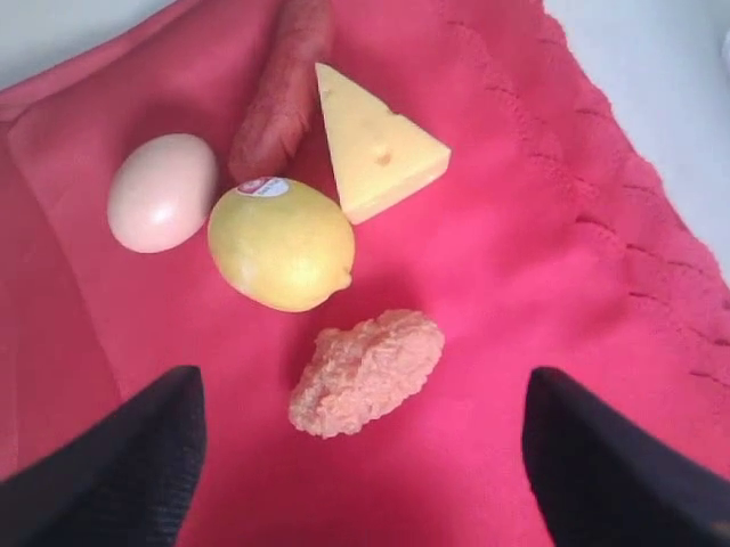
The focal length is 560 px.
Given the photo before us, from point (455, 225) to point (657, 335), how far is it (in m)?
0.090

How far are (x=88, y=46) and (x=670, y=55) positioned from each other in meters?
0.287

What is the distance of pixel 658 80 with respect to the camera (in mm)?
251

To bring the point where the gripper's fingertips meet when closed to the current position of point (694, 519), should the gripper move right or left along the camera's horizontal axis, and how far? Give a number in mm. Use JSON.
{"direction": "right", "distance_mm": 37}

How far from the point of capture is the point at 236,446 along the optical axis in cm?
24.7

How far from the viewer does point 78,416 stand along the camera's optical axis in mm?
263

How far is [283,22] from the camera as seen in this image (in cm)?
25.1

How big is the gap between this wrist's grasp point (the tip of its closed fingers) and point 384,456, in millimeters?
126

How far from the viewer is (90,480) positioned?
0.244ft

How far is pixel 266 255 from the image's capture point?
0.209m

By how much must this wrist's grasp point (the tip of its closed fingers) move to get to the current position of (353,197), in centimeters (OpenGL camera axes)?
(-0.6, 5.5, -10.8)

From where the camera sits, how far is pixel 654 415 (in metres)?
0.219

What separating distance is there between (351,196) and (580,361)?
0.113 m

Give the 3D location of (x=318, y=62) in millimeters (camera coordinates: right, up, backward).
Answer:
(-20, 85, -253)

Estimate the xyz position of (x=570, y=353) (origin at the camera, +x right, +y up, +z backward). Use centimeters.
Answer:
(8.4, -4.2, -22.8)

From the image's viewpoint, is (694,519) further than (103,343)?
No

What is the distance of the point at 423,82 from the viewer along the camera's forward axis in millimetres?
259

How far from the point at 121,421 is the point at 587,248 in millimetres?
194

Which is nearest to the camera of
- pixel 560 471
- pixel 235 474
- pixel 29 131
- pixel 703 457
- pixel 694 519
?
pixel 694 519

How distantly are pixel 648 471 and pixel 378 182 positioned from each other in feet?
0.536

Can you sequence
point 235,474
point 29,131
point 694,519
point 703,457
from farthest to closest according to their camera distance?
point 29,131 > point 235,474 > point 703,457 > point 694,519

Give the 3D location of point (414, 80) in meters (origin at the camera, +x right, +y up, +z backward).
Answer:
(0.024, 0.078, -0.260)

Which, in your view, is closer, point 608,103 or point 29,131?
point 608,103

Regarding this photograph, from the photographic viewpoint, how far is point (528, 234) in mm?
239

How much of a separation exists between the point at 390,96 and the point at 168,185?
0.107m

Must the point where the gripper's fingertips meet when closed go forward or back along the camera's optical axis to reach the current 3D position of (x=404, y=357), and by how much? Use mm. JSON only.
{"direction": "forward", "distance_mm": 99}

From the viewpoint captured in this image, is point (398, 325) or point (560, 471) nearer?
point (560, 471)
